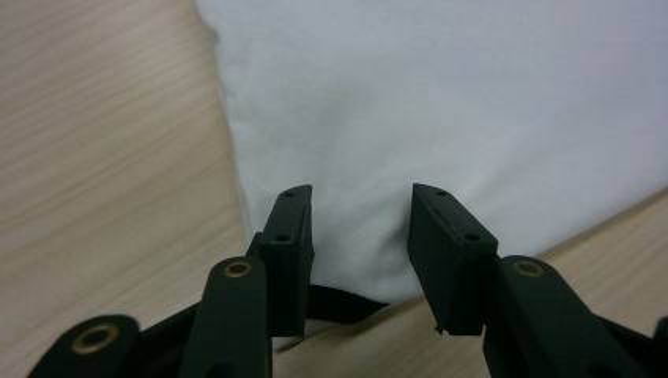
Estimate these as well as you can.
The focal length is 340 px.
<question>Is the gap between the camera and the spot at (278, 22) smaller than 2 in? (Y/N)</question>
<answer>N</answer>
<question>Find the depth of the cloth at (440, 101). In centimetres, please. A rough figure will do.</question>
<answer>about 13 cm</answer>
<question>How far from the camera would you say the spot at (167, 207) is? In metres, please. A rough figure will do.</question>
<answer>about 0.12 m</answer>
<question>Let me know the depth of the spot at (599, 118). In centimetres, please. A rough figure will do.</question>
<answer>about 13 cm</answer>
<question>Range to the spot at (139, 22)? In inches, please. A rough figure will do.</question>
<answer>about 7 in</answer>
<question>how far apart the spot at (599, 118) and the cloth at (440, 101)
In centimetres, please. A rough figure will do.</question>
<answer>about 6 cm</answer>
